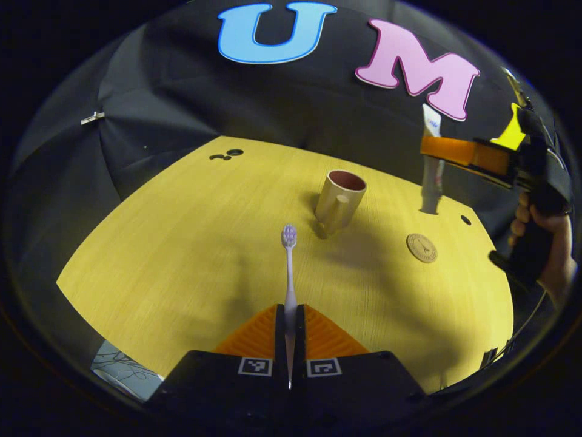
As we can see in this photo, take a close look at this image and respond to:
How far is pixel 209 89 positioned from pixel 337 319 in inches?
29.81

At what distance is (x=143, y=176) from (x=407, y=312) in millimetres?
897

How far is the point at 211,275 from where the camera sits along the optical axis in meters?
0.252

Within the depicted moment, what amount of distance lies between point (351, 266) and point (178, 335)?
0.287 m

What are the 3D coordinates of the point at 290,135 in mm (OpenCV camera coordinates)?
(-3, -318, 603)

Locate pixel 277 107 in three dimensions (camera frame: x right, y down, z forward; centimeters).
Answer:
(-4.3, -39.3, 51.2)

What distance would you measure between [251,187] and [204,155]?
25.1 cm

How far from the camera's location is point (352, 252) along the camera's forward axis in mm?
327

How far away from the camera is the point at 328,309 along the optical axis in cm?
23.8

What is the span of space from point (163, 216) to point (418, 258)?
519 millimetres

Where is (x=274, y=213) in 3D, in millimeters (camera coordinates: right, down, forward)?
(-31, -12, 378)

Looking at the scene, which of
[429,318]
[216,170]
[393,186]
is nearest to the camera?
[429,318]

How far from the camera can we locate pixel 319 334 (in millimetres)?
90

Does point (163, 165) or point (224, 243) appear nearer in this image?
point (224, 243)

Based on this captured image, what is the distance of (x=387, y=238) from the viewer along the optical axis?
36.7cm

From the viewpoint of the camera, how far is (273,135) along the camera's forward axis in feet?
2.030

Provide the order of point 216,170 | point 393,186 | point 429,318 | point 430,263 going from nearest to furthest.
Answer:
point 429,318, point 430,263, point 216,170, point 393,186

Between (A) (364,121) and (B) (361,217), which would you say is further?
(A) (364,121)

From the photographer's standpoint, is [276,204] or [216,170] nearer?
[276,204]

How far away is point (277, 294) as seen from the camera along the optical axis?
0.816 ft

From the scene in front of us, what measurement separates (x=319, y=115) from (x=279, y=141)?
0.186m

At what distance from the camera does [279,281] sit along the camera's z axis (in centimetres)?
26.4

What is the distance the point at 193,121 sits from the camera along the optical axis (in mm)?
570
